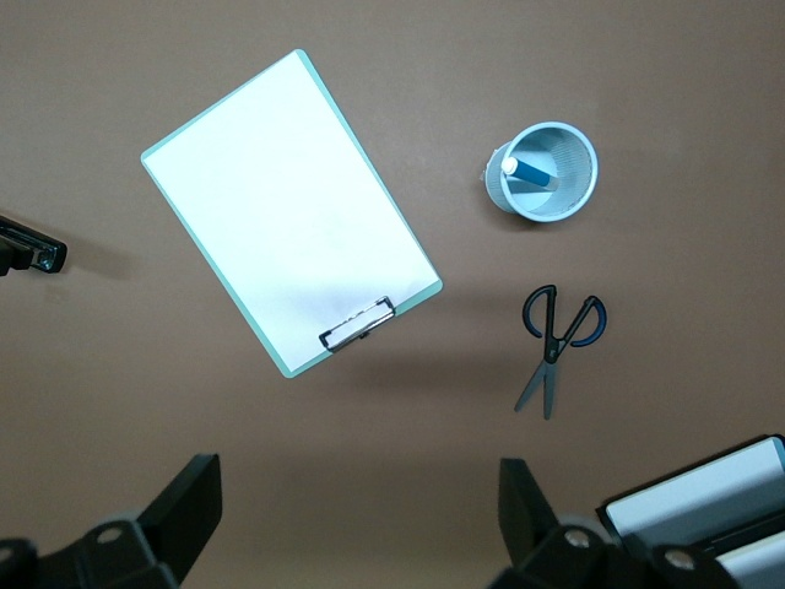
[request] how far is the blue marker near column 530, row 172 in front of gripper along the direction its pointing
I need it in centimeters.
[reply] 31 cm
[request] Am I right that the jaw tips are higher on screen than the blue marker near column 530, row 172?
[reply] no
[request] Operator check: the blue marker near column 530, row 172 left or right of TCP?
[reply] right
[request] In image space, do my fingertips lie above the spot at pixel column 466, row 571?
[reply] yes
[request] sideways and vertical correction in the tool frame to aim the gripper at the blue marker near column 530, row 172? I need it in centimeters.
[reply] right by 14 cm, up by 14 cm
